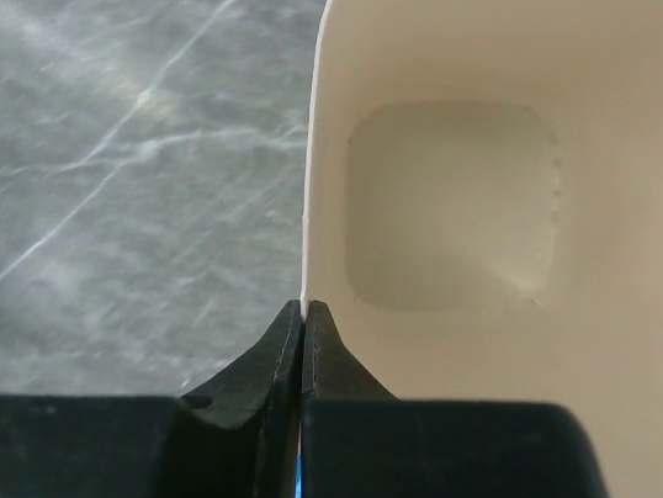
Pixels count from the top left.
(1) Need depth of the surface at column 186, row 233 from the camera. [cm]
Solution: 37.4 centimeters
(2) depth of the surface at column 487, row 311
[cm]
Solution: 32.2 centimeters
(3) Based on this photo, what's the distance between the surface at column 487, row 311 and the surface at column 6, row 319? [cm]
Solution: 35.6 centimeters
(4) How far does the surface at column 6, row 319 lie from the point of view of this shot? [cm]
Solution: 36.5 centimeters
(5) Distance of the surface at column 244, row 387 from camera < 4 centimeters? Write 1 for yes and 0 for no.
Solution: 0
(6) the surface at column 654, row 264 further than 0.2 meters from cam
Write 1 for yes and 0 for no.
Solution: 1
